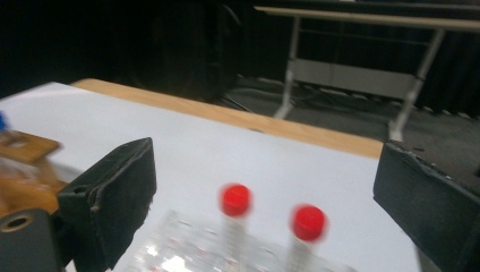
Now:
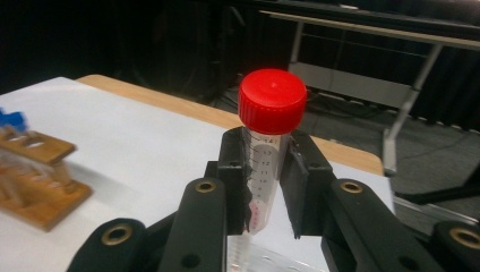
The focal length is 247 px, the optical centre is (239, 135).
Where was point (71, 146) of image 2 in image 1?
[55, 144]
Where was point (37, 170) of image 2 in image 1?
[24, 173]
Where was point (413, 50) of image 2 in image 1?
[414, 39]
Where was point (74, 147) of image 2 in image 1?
[58, 145]
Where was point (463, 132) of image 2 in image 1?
[471, 119]
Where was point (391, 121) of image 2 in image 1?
[395, 113]
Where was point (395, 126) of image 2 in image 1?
[400, 117]
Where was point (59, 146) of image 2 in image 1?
[42, 144]
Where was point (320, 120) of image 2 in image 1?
[323, 116]
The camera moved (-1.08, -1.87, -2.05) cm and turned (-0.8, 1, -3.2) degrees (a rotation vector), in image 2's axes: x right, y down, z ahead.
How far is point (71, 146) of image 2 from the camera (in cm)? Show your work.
Match in image 1: (55, 144)
Lens distortion: small
With the camera's turn undone = (55, 144) rotated by (0.8, -1, 3.2) degrees = (48, 130)
Disparity in x = 48 - 71 = -23 px
Pixels from centre = 48 - 239 = -191 px
Depth = (focal length · move right - pixels from centre · move ahead) / disparity = (247 · (-1.08) - (-191) · (-2.05)) / (-23) = (-266.76 - 391.55) / (-23) = -658.31 / (-23) = 28.6 cm
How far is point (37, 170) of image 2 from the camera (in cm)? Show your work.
Match in image 1: (24, 173)
Lens distortion: small
With the camera's turn undone = (24, 173) rotated by (0.8, -1, 3.2) degrees = (15, 158)
Disparity in x = 15 - 37 = -22 px
Pixels from centre = 15 - 239 = -224 px
Depth = (focal length · move right - pixels from centre · move ahead) / disparity = (247 · (-1.08) - (-224) · (-2.05)) / (-22) = (-266.76 - 459.2) / (-22) = -725.96 / (-22) = 33.0 cm
